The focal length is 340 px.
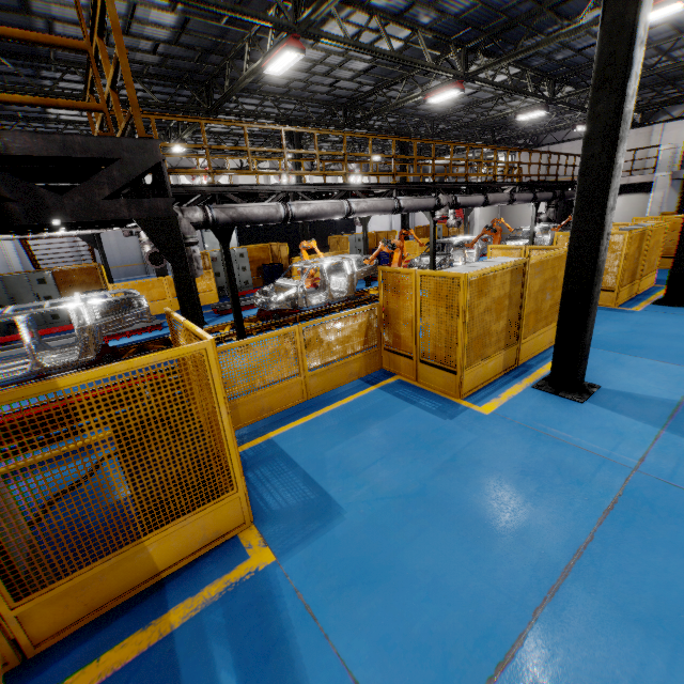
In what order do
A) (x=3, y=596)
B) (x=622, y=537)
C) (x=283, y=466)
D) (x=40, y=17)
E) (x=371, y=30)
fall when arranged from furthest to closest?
(x=371, y=30) → (x=40, y=17) → (x=283, y=466) → (x=622, y=537) → (x=3, y=596)

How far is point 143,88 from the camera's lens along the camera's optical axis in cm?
1352

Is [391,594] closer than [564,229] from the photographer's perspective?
Yes

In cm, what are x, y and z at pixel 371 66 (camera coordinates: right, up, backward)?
(125, 1171, -1455)

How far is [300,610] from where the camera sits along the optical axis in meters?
3.01

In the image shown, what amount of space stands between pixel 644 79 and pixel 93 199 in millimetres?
28146

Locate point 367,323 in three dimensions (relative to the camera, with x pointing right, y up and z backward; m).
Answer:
(0.52, 0.39, -7.09)

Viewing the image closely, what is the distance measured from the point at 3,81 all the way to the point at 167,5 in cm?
885

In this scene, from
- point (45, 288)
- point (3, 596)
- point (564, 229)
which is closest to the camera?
point (3, 596)

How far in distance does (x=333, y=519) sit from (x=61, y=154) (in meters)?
4.71

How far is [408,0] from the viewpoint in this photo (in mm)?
10109

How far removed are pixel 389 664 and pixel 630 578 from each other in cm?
228

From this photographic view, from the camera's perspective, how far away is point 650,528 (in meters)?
3.49

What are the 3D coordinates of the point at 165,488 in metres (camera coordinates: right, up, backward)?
(-1.85, -1.54, -3.58)

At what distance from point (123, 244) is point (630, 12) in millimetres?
30761

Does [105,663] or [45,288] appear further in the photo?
[45,288]

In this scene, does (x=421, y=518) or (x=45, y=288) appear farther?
(x=45, y=288)

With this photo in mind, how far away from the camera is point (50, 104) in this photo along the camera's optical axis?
326cm

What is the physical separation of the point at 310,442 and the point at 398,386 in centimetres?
231

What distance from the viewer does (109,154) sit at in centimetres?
356

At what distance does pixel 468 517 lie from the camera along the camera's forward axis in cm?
378

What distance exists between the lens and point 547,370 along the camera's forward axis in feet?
22.8

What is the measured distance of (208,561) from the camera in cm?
353
